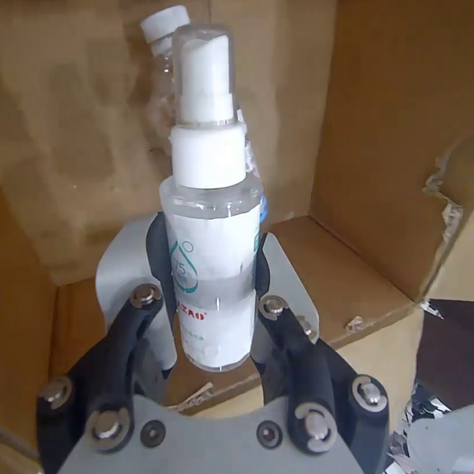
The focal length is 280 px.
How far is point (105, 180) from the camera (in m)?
0.228
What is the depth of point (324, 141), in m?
0.276
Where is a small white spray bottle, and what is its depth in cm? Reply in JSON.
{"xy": [212, 199], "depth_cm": 9.6}
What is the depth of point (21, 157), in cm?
19.6
